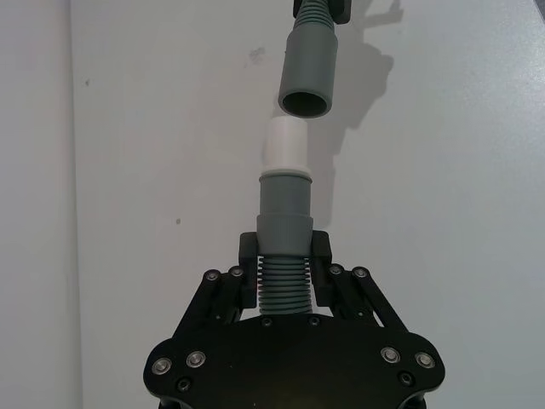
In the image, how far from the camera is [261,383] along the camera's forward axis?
0.280ft

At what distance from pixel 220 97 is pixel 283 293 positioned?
23.6 cm

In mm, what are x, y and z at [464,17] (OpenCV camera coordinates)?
(133, -129, 228)

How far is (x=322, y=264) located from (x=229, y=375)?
69 millimetres

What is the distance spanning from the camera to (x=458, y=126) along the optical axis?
0.213m

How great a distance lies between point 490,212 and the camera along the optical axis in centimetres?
19.2

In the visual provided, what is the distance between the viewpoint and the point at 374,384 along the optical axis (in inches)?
3.36

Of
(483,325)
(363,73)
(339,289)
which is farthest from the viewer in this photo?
(363,73)

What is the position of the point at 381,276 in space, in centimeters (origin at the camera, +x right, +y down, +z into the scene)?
(6.9, 4.5, 21.1)

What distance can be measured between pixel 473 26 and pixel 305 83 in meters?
0.145

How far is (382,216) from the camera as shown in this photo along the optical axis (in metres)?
0.221

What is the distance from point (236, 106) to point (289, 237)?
0.655 feet

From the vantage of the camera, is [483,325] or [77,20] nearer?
[483,325]

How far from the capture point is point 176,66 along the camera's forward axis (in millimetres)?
363

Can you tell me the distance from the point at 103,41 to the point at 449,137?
43.4 centimetres

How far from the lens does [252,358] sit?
0.303ft

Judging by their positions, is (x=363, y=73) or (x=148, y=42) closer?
(x=363, y=73)

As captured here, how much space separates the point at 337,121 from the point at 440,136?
7.4 centimetres

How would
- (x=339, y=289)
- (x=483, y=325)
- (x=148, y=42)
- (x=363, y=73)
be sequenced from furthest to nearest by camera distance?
(x=148, y=42)
(x=363, y=73)
(x=483, y=325)
(x=339, y=289)

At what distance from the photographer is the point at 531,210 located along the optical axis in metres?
0.183

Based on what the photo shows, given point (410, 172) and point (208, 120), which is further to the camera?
point (208, 120)

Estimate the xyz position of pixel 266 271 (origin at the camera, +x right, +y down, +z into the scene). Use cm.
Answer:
(-0.2, 2.8, 14.6)

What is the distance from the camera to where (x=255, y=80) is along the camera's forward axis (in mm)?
308
